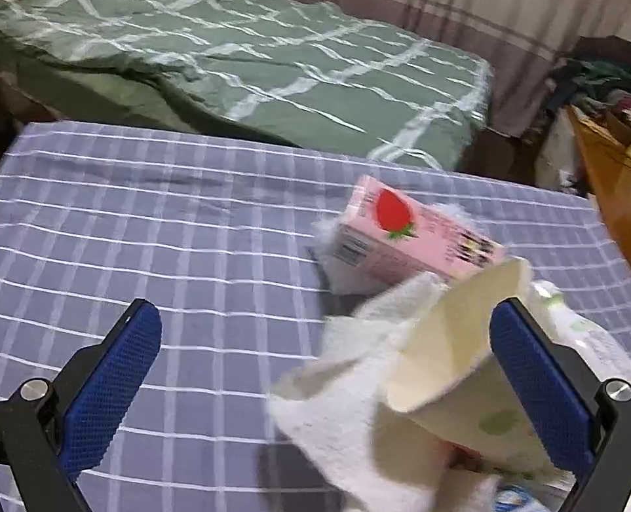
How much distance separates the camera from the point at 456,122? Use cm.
101.4
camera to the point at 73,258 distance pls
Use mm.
247
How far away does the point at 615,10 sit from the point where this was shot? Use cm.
191.6
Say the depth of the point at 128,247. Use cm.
26.7
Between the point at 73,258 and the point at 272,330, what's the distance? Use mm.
147
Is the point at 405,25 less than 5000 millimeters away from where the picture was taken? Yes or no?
Yes.
